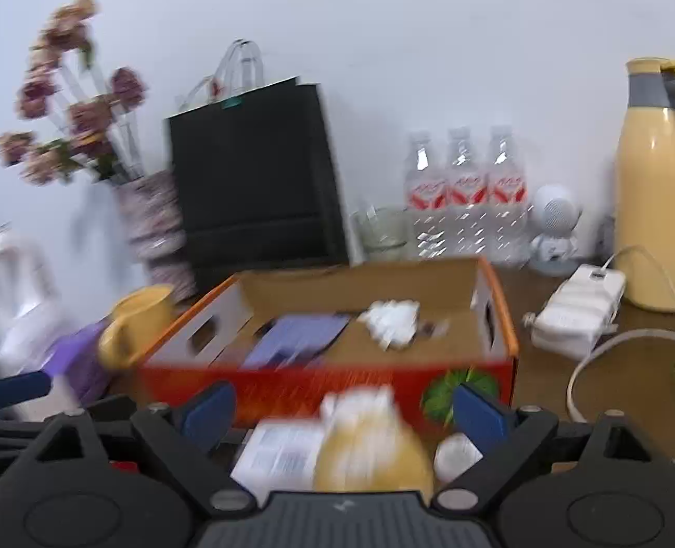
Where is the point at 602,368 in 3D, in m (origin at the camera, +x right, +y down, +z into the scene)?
(0.249, 0.086, 0.294)

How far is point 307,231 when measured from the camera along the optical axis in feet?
1.801

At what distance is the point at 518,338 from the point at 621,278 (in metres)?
0.158

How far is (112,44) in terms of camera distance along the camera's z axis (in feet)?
2.042

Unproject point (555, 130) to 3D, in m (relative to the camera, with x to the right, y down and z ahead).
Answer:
(0.339, -0.230, 0.509)

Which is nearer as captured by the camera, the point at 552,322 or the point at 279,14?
the point at 552,322

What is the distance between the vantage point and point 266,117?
1.677 feet

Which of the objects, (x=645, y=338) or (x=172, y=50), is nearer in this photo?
(x=645, y=338)

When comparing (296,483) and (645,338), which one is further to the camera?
(645,338)

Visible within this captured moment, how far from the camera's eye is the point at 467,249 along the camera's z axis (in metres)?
0.579

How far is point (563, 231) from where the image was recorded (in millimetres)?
503

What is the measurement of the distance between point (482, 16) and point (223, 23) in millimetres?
440

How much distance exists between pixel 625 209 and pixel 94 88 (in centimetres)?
100.0

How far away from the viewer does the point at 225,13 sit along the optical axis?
560mm

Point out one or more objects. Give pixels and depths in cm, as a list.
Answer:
- white power strip (580, 310): 33.9 cm
- white labelled packet (278, 456): 22.5 cm
- yellow thermos (663, 191): 31.4 cm

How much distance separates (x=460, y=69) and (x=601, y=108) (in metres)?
0.241

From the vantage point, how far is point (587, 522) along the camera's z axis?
4.1 cm

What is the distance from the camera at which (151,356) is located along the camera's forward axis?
1.102 feet
